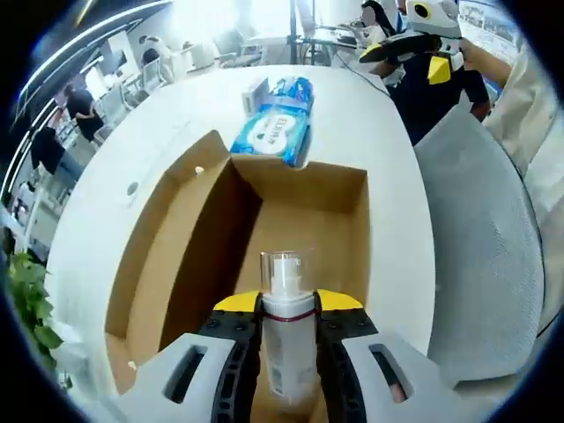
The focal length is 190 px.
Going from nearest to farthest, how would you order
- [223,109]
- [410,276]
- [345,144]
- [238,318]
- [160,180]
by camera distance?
[238,318] → [410,276] → [160,180] → [345,144] → [223,109]

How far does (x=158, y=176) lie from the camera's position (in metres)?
0.32

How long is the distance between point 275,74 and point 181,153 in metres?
0.46

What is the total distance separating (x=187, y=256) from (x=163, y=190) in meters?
0.18

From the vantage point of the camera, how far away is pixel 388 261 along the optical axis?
0.22 metres

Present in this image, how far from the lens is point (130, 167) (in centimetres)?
35.7

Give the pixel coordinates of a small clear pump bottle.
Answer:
(288,335)

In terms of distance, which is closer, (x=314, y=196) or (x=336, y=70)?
(x=314, y=196)

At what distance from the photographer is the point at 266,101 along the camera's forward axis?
353 mm

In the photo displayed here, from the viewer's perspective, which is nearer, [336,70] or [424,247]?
[424,247]

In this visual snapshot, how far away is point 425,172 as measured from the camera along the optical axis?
0.30m

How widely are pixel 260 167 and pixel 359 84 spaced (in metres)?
0.55

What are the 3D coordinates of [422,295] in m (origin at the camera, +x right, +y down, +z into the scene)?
(0.181, 0.116, 0.184)

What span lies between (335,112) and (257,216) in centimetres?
31.3

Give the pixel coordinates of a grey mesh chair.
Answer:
[480,264]

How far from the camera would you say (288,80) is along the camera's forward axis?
0.37 meters

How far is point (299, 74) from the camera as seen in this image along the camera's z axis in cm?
53.8

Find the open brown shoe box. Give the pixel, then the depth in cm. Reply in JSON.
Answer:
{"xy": [300, 220], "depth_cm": 25.1}

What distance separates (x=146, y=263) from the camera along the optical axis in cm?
21.5

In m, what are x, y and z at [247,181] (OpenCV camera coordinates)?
(-0.053, -0.037, 0.230)
